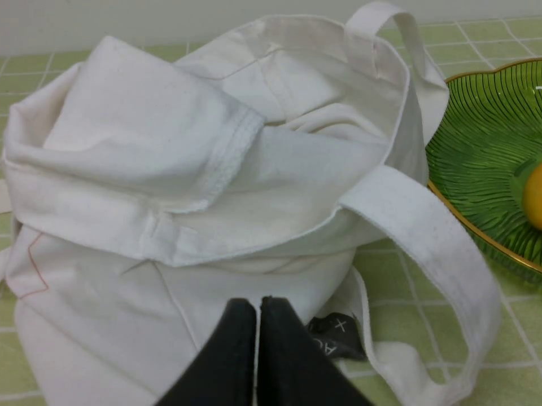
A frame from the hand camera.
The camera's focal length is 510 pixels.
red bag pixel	Not found
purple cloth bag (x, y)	Purple cloth bag not visible
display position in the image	No display visible
depth of the spot at pixel (373,217)	0.18 meters
bag (x, y)	(200,168)
